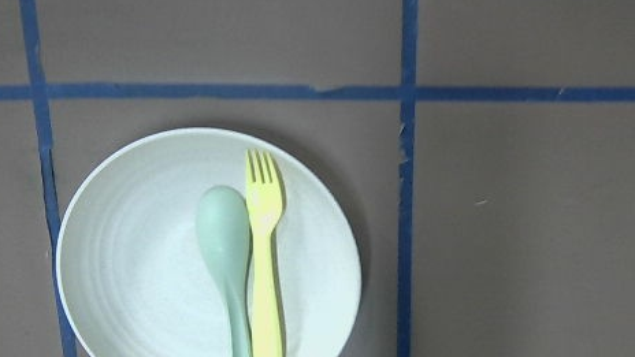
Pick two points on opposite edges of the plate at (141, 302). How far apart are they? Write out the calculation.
Physical span: about 20.0 cm
Edges: (58, 249), (360, 292)
Span in the image = sqrt((360 - 58)^2 + (292 - 249)^2) = 305 px
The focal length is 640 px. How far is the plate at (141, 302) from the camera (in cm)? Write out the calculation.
Distance = focal length * physical span / span in the image = 640 * 20.0 / 305 = 42.0 cm
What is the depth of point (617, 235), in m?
0.440
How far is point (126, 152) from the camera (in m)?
0.404
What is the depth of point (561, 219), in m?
0.436
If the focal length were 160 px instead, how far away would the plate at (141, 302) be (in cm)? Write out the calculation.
Distance = focal length * physical span / span in the image = 160 * 20.0 / 305 = 10.5 cm
